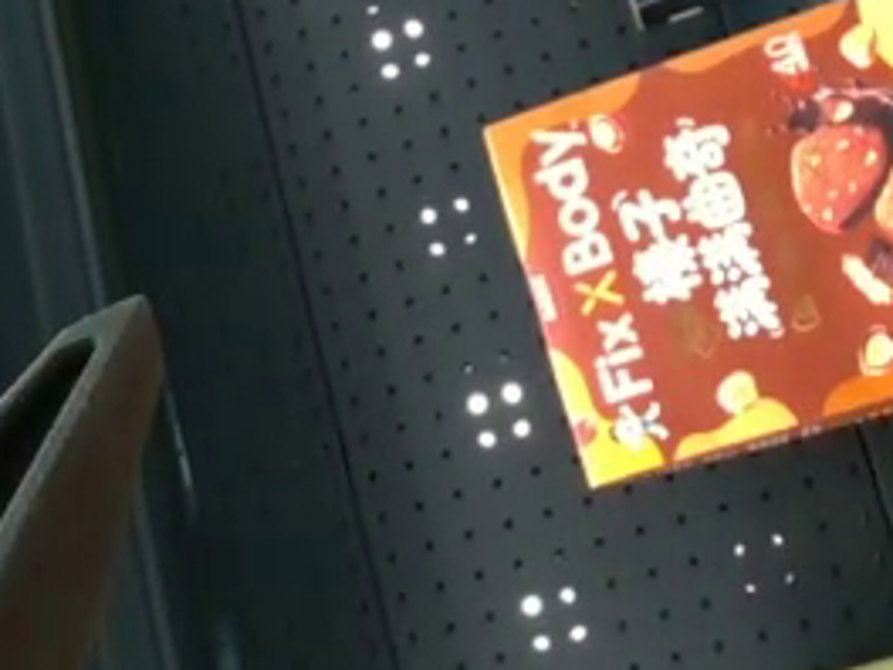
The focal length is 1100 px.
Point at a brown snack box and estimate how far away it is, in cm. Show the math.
Pixel: (793, 221)
Endpoints: (721, 38), (858, 416)
Apparent size = √((858 - 721)² + (416 - 38)²) = 402 px
Real size ≈ 13.8 cm
Distance from the camera = focal length × real size / apparent size = 1100 × 13.8 / 402 = 37.8 cm
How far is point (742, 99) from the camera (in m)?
0.378
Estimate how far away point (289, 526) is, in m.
0.636
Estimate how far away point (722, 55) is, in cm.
38.1
